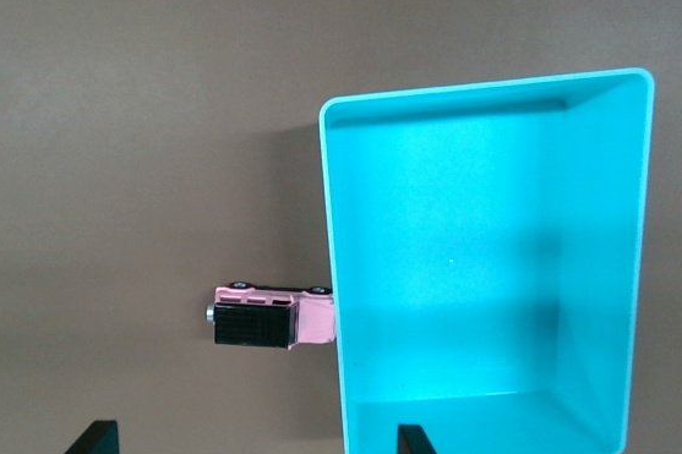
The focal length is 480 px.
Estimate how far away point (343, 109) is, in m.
0.350
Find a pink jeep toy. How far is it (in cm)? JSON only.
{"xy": [272, 318], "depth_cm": 42.4}
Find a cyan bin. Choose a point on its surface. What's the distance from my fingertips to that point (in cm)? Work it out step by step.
Where the fingertips would meet: at (261, 432), depth ≈ 16.4 cm
Cyan bin: at (475, 272), depth ≈ 43.1 cm
Forward = object depth - fingertip depth = 43.1 - 16.4 = 26.7 cm
Right of the fingertips ≈ 17.7 cm
Down from the fingertips ≈ -4.9 cm
Straight-line distance = sqrt(forward^2 + right^2 + down^2) = sqrt(26.7^2 + 17.7^2 + (-4.9)^2) = 32.4 cm
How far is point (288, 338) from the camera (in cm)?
42.7
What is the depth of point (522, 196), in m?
0.413
